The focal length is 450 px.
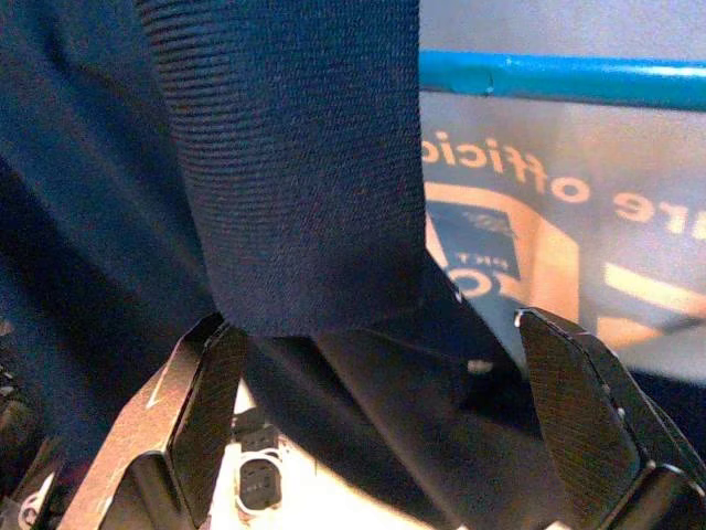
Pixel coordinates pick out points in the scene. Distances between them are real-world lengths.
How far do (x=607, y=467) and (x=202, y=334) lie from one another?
0.251ft

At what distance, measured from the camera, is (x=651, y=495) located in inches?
2.64

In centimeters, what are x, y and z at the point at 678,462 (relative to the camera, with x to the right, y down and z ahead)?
(4.8, 3.0, 6.5)

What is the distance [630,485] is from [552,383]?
3.0 centimetres

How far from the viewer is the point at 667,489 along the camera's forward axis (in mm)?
65

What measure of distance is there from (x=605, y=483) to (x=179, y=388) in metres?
0.074

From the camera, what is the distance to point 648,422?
0.070 metres

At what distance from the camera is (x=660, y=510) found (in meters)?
0.069

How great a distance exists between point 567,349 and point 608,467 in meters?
0.026

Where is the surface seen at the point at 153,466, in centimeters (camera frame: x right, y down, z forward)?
(-3.0, 3.1, 6.7)

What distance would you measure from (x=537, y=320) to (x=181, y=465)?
82 millimetres

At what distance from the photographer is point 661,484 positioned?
6.5 cm

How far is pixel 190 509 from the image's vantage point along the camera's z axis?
70mm

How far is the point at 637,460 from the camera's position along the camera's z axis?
0.067 metres

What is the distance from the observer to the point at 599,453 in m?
0.076

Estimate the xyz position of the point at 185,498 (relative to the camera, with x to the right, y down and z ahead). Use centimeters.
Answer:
(-2.6, 3.7, 7.0)

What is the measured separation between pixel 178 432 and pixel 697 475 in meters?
0.079

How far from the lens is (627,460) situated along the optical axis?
0.069 meters
